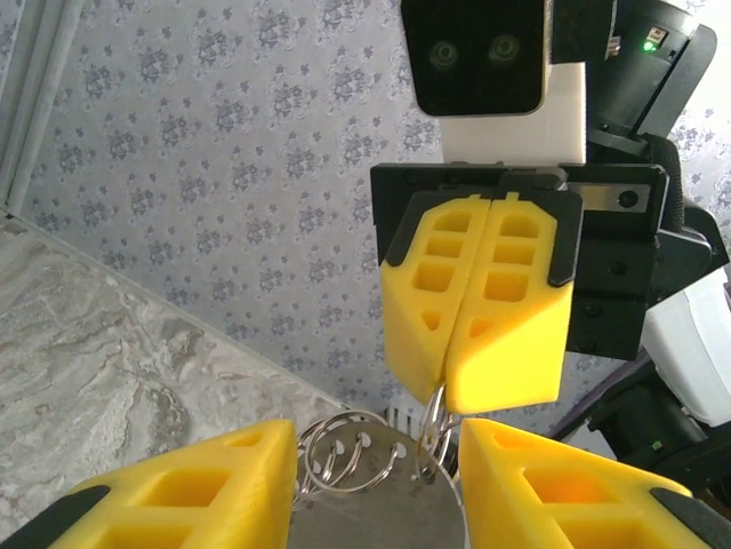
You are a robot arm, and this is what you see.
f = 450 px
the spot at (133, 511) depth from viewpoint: 5.9 cm.
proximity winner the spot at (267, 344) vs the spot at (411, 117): The spot at (411, 117).
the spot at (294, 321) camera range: 77.5 cm.
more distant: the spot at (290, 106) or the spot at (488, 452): The spot at (290, 106).
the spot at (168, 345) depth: 63.9 cm.
